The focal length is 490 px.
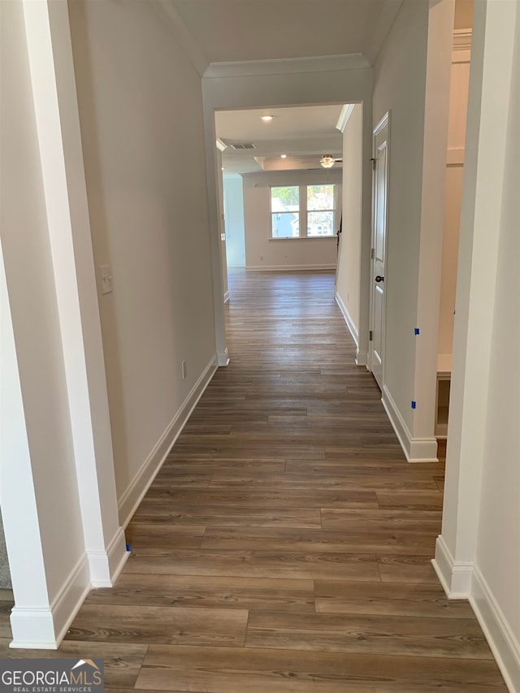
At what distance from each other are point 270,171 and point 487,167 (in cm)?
1168

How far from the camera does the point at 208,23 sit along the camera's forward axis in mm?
3334

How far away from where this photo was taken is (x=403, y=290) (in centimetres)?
311

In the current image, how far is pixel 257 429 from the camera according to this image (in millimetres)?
3420

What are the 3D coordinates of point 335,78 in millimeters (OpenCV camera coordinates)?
(660, -2329, 4289)

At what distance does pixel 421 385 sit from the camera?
2.84 m

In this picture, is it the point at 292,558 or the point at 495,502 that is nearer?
the point at 495,502

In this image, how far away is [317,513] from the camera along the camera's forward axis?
2410mm

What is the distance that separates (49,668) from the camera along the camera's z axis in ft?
5.24

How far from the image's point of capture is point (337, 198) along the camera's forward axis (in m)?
12.8

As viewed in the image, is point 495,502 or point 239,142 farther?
point 239,142

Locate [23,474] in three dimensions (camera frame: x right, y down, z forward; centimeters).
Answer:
(-75, 41, 157)

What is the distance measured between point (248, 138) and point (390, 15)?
5016 millimetres

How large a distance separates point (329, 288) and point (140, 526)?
796 cm

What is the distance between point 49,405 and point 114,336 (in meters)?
0.64

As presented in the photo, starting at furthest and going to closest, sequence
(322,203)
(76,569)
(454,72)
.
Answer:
(322,203), (454,72), (76,569)

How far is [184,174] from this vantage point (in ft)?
12.0

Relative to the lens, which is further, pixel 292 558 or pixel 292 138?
pixel 292 138

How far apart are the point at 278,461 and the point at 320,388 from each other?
1.34m

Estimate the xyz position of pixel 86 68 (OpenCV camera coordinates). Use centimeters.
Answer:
(-70, -112, 200)

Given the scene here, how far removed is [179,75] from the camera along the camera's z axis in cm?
356

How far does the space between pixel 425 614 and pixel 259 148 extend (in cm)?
869

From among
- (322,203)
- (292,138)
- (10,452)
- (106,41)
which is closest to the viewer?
(10,452)
